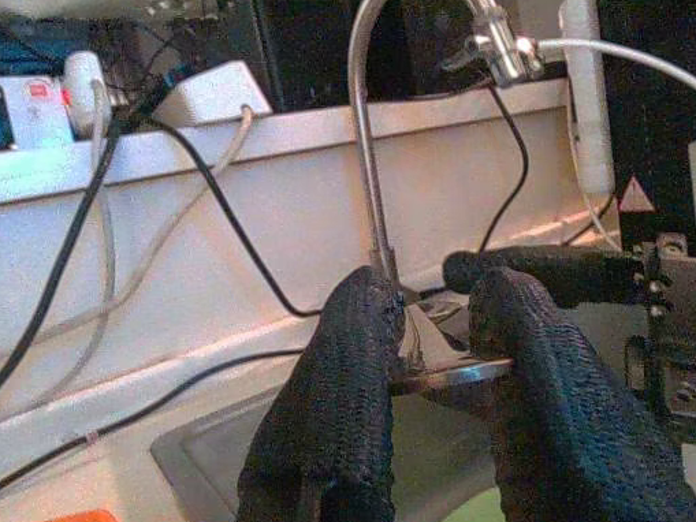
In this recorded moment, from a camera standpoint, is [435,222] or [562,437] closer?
[562,437]

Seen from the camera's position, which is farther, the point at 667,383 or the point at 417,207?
the point at 417,207

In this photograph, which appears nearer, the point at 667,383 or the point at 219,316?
the point at 667,383

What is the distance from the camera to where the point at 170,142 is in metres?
0.49

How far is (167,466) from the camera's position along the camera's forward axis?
411 millimetres

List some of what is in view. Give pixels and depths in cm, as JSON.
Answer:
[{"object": "metal spoon", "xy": [457, 372], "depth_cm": 7.8}]

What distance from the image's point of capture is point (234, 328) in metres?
0.56

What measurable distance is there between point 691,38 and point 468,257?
0.51 metres

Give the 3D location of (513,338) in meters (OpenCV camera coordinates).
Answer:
(0.024, 0.011, 0.079)

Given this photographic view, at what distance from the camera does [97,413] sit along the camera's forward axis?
18.97 inches

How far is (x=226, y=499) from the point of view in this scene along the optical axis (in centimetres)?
36.3

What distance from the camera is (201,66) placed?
1.616ft

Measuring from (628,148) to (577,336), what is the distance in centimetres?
63.7

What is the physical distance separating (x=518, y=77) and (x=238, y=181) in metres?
0.28

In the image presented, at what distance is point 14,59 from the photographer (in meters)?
0.48

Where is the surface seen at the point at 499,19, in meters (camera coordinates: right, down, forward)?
(0.107, -0.170, 0.380)

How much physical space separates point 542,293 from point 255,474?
0.05 metres

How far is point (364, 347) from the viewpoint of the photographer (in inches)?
2.92
